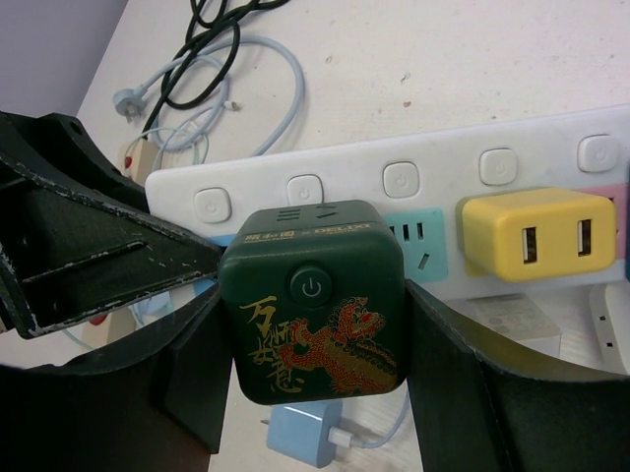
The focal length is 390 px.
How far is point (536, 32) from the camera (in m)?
0.28
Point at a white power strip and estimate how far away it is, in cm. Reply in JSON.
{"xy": [395, 182], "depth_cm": 16.3}
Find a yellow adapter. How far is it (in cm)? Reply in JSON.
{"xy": [536, 232], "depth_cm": 13.4}
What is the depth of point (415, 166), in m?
0.16
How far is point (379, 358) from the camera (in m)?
0.12
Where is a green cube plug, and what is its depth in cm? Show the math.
Location: (314, 296)
Edges: (228, 311), (404, 293)
Span in the image = √((404 − 228)² + (311 − 293)²) = 177 px
Actual span ≈ 5.3 cm
Distance from the camera = focal length × actual span / span in the image = 390 × 5.3 / 177 = 11.7 cm
